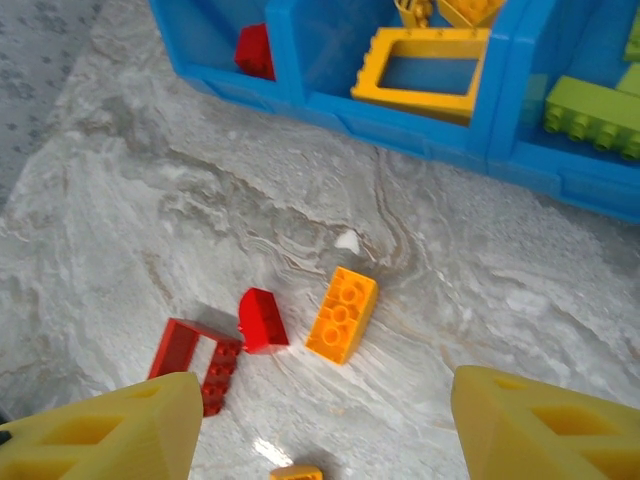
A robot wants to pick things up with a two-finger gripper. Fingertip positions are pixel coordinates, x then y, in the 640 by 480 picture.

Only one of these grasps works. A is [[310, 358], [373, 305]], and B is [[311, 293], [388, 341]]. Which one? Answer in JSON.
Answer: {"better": "B", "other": "finger_hits_object"}

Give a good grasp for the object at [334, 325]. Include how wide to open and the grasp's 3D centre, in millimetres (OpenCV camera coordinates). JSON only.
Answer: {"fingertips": [[317, 303], [380, 332]], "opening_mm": 55, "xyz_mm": [20, 57, 291]}

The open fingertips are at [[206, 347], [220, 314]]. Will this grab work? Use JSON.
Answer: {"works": true}

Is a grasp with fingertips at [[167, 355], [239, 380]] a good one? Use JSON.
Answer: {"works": true}

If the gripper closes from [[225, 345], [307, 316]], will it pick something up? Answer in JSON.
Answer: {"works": false, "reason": "blocked"}

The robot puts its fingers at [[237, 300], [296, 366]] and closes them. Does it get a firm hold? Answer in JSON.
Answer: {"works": true}

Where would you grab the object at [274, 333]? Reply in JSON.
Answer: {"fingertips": [[259, 274], [287, 371]]}

